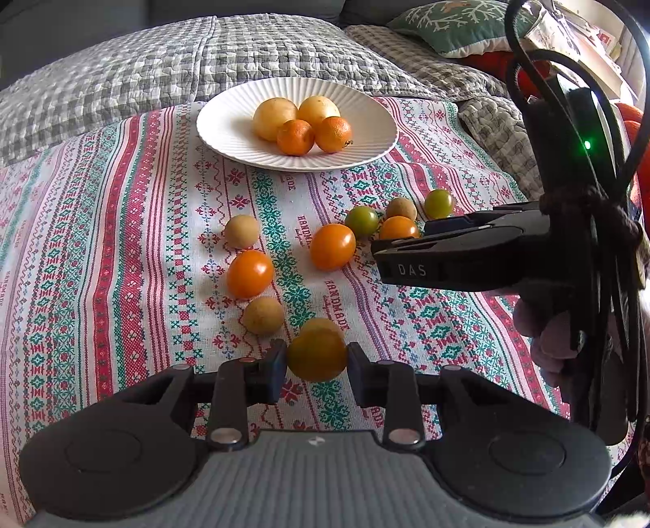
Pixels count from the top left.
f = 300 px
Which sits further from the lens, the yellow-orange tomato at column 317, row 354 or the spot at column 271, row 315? the spot at column 271, row 315
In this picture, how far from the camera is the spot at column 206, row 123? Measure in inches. around 10.6 in
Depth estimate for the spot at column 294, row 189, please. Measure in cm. around 27.0 cm
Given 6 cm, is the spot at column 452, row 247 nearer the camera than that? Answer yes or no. no
